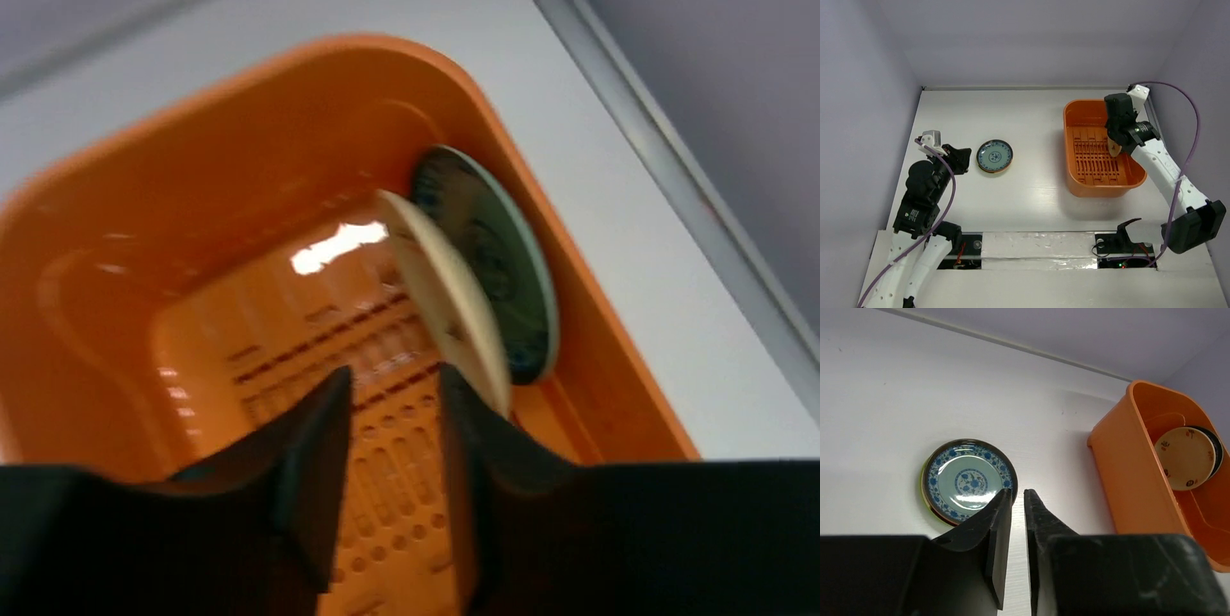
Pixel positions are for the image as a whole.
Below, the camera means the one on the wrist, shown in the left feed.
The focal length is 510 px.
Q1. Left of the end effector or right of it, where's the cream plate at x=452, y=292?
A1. Right for the cream plate at x=452, y=292.

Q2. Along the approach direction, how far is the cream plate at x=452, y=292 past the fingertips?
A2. It's 6.9 centimetres.

